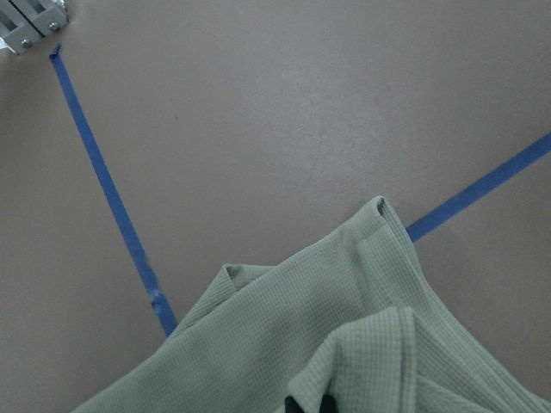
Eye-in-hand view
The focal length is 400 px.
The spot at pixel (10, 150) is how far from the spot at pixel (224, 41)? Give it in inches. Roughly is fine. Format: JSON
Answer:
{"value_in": 8}
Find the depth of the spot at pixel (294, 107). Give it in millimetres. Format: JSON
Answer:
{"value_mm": 303}
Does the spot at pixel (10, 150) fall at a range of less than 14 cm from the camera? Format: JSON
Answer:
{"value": false}
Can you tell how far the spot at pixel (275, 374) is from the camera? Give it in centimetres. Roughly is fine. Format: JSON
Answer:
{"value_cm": 22}
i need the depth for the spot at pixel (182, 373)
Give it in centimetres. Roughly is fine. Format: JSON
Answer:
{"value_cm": 23}
